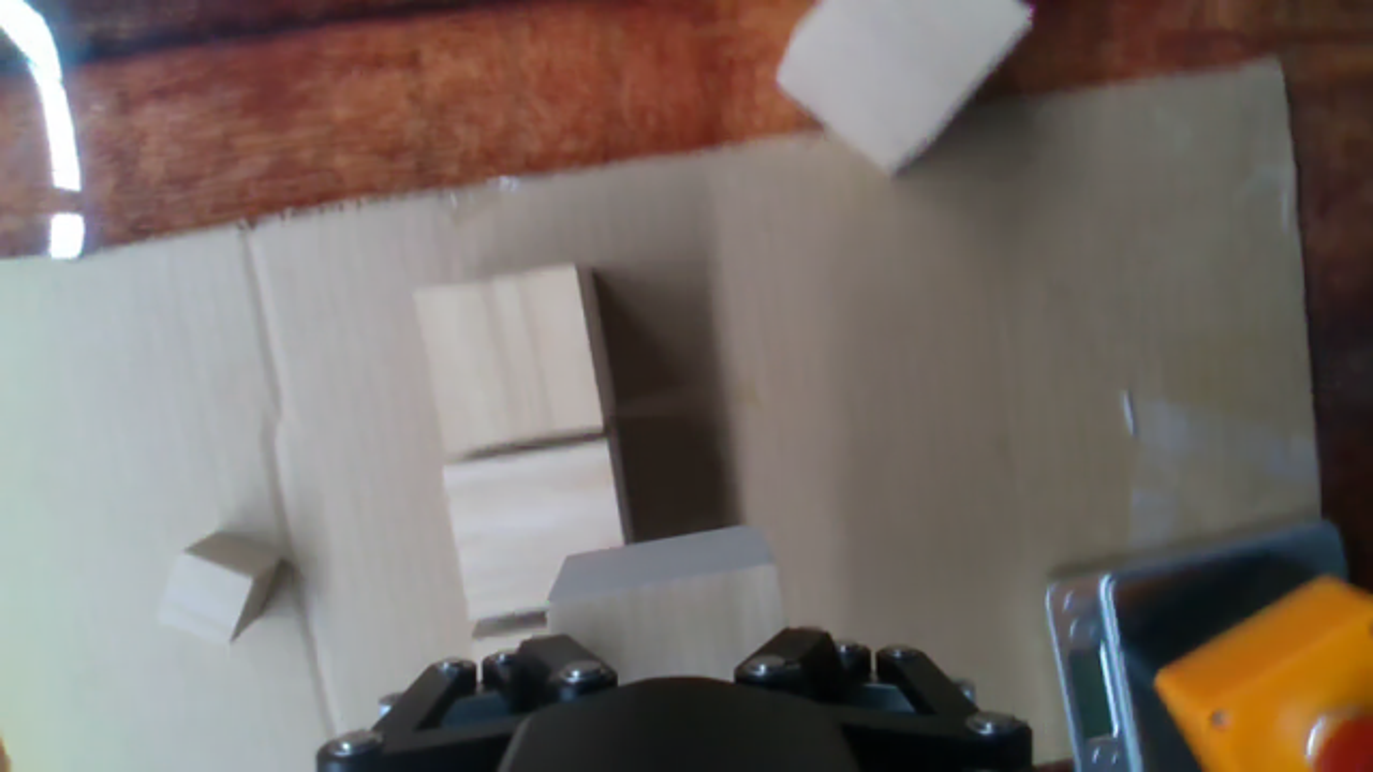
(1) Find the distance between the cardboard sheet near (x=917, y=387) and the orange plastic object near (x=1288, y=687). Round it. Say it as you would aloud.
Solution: seven inches
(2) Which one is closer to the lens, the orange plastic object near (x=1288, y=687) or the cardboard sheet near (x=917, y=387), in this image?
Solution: the orange plastic object
